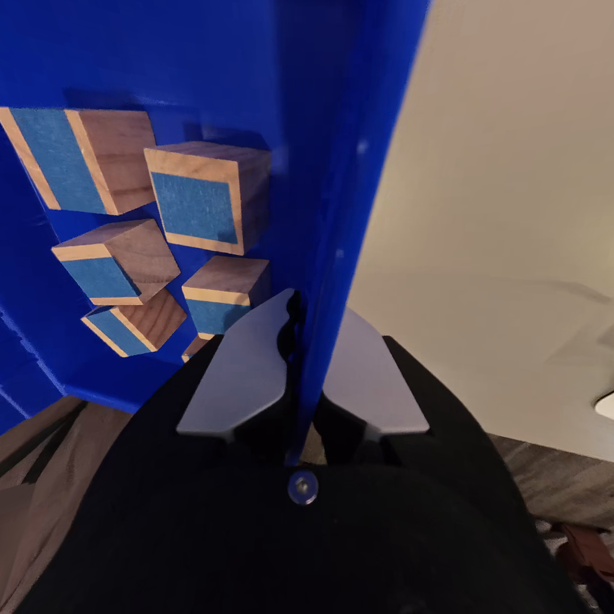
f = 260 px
Input: What's the as-the-crow-flies distance from the blue bin at (206, 59) to the cubes at (200, 200)? Tell me briefly.
Output: approx 6.0 centimetres
Input: ok so the blue bin at (206, 59) and the spot at (500, 356), which one is further away from the camera in this shot
Tell me briefly.
Output: Looks like the spot at (500, 356).
Input: Estimate the distance between the camera and the spot at (73, 403). Tell me briefly.
Output: Around 43.1 centimetres.
Input: what depth is the cubes at (200, 200) at
Tell me briefly.
Output: 10.5 centimetres, roughly.
Input: By how much does the camera's distance to the spot at (417, 106) exceed its distance to the spot at (213, 431)? Tell me briefly.
Output: That's about 15.9 centimetres.
